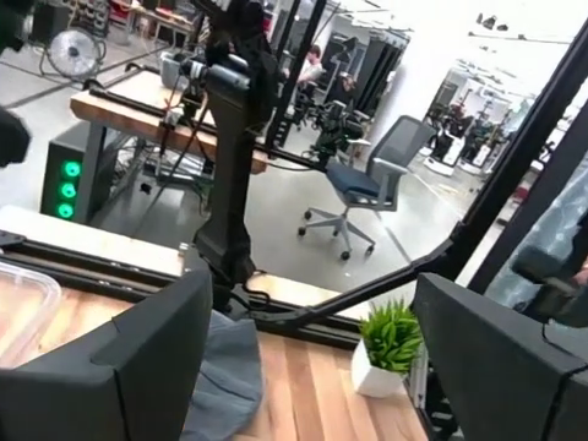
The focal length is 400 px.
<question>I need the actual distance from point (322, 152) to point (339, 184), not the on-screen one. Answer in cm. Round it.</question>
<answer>137 cm</answer>
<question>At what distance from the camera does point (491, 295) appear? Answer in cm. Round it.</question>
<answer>276 cm</answer>
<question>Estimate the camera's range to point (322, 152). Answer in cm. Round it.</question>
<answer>187 cm</answer>
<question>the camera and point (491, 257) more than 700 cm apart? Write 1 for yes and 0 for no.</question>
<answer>0</answer>
